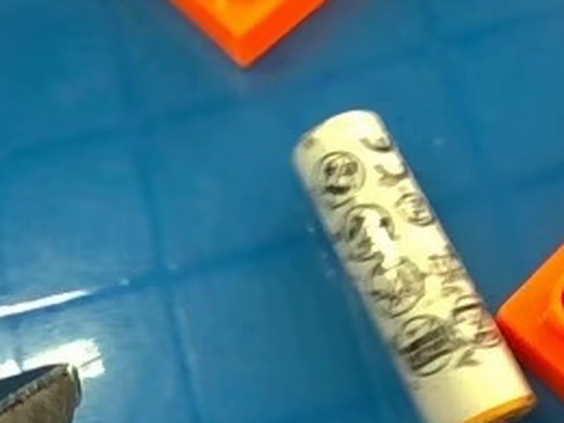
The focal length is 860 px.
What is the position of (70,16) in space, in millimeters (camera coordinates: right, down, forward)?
(-37, -34, 154)

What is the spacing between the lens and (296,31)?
152 mm

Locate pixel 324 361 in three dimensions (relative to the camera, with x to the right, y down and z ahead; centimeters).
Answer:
(0.6, 2.3, 12.8)

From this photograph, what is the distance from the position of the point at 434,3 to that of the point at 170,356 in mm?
75

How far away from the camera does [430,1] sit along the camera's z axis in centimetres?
15.3

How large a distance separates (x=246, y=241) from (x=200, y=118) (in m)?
0.023

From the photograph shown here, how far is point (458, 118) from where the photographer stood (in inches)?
5.65

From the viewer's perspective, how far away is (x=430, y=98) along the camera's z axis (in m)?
0.145

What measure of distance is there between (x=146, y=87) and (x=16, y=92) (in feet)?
0.074

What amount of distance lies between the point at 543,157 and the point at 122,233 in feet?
0.223

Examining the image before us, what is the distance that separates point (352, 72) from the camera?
0.147 metres

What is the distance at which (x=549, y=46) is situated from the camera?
0.487 feet

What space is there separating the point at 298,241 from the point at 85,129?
0.041 metres

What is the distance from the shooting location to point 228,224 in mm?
137

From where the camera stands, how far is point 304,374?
0.127 meters

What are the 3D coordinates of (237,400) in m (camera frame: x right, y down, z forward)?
(-0.007, 0.028, 0.125)

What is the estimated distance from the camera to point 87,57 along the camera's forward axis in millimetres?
151
